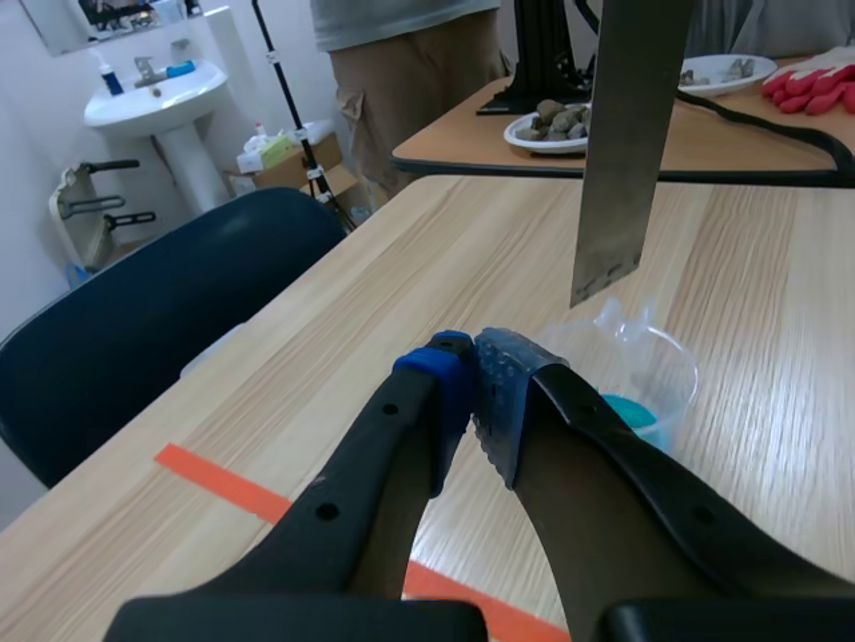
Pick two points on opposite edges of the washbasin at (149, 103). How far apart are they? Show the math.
Actual size ≈ 53.3 cm
Edge pixels: (84, 119), (224, 86)
Apparent size = √((224 - 84)² + (119 - 86)²) = 144 px
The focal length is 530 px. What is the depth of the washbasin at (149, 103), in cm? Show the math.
Distance = focal length · actual size / apparent size = 530 · 53.3 / 144 = 196.2 cm
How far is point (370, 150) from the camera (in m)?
1.198
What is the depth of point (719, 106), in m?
0.717
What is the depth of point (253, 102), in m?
2.195
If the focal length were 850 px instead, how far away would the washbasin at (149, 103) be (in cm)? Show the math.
Distance = focal length · actual size / apparent size = 850 · 53.3 / 144 = 314.6 cm
